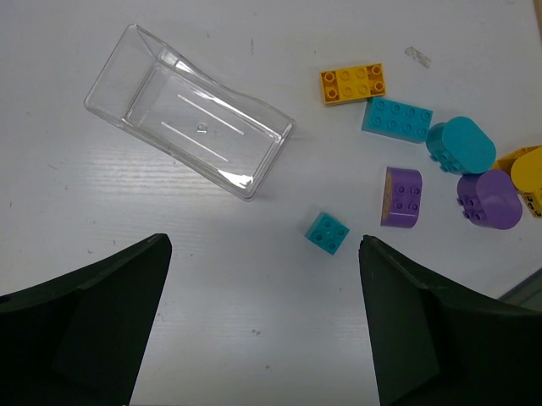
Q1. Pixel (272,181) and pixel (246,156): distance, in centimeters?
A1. 3.6

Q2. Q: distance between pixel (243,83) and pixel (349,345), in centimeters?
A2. 29.8

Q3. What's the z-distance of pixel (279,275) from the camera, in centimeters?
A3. 34.8

